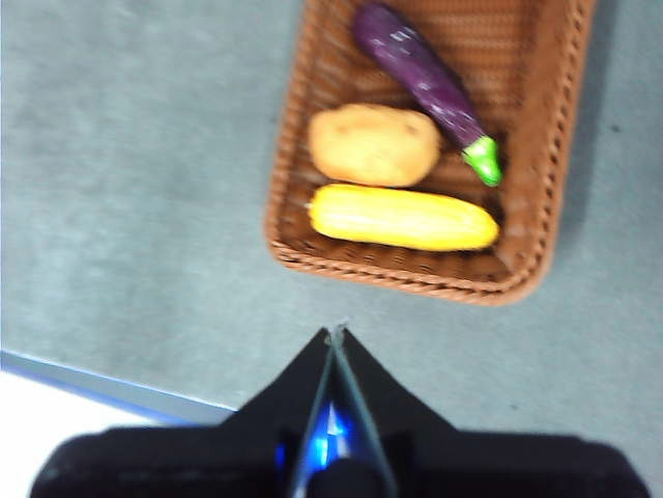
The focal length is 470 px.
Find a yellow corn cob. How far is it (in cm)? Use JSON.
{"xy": [404, 217], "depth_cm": 32.4}
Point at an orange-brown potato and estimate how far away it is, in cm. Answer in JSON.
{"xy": [374, 143], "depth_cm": 31.8}
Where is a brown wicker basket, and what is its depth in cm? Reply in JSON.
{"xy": [539, 157], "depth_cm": 29.4}
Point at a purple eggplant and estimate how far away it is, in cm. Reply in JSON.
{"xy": [422, 81], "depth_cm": 33.5}
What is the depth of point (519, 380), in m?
0.335
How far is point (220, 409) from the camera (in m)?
0.410
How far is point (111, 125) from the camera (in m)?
0.485
